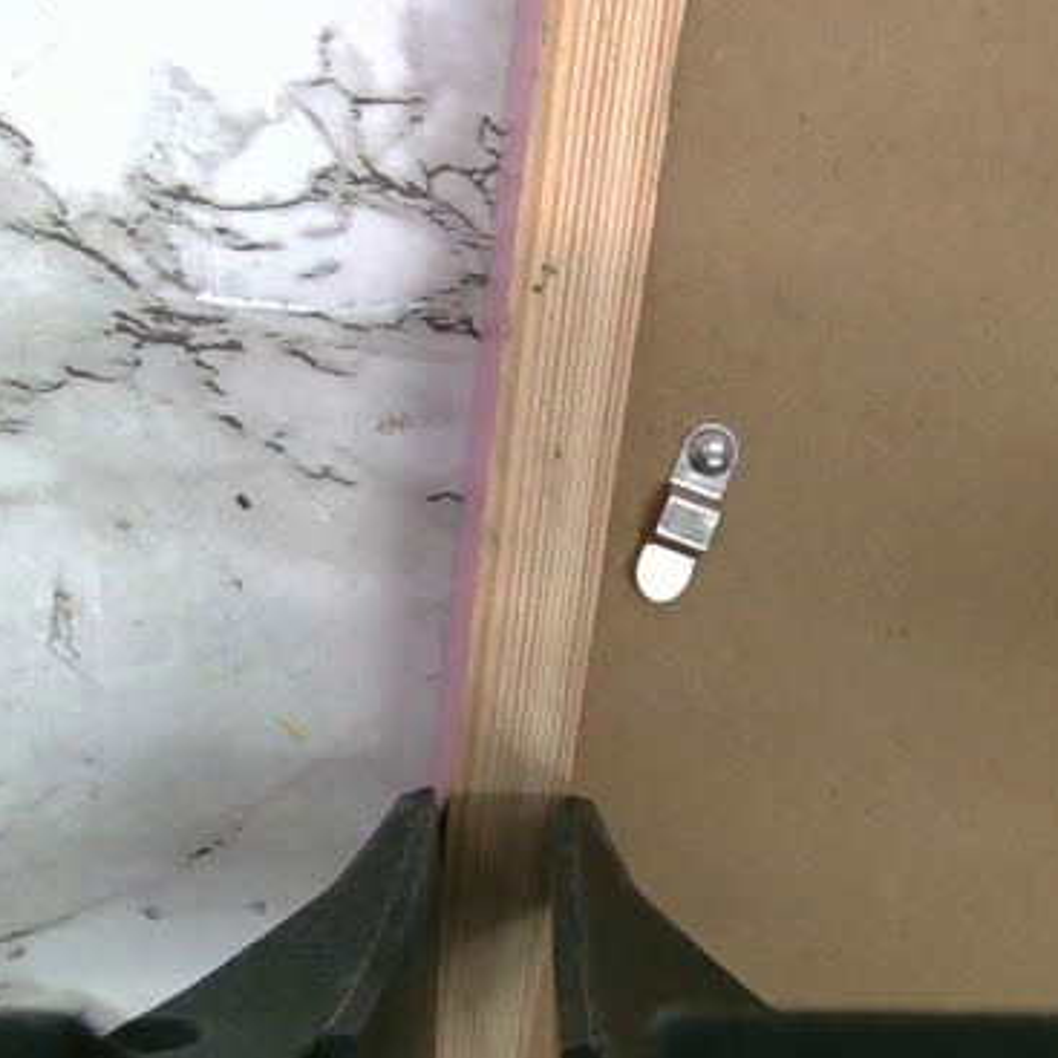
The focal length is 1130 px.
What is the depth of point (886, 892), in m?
0.176
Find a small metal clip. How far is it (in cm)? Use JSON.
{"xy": [710, 451], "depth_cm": 14.9}
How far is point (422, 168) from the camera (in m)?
0.138
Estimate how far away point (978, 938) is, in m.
0.183
